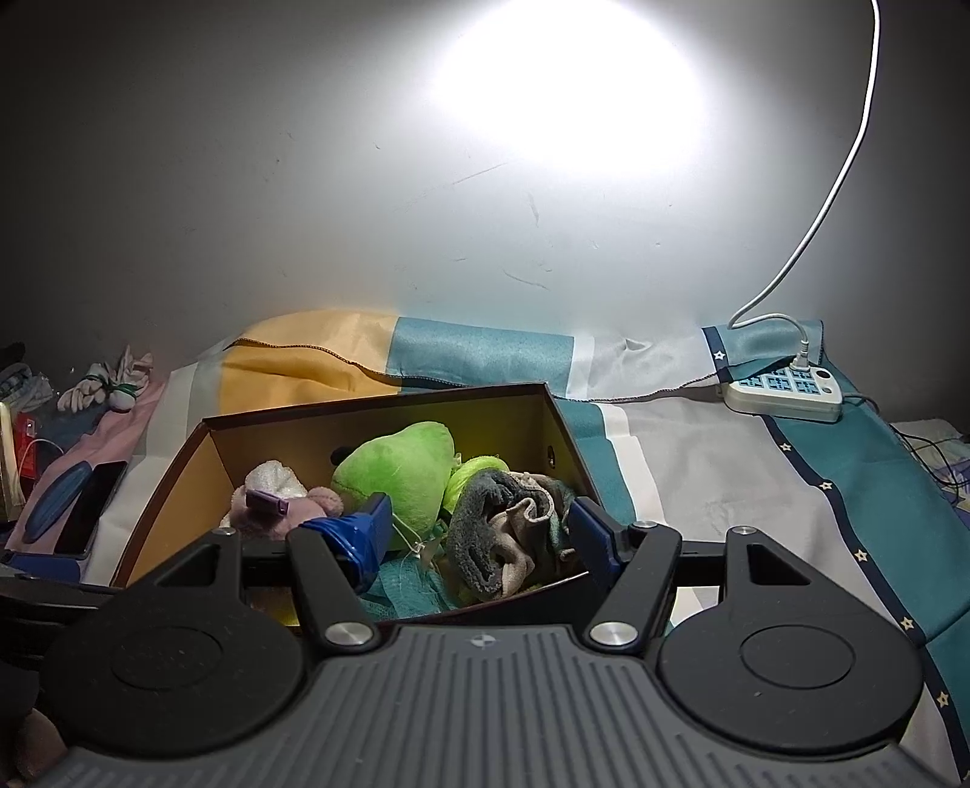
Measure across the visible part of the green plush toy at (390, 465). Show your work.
Actual size: about 6.9 cm
Endpoints: (357, 449), (444, 491)
Apparent size = sqrt((444 - 357)^2 + (491 - 449)^2) = 97 px
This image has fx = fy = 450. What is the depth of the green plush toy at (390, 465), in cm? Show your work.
Distance = focal length * actual size / apparent size = 450 * 6.9 / 97 = 32.0 cm
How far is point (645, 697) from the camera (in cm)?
4.3
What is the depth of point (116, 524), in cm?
32.9
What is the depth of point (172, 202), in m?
0.52
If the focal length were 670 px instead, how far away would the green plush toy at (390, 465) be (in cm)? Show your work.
Distance = focal length * actual size / apparent size = 670 * 6.9 / 97 = 47.7 cm
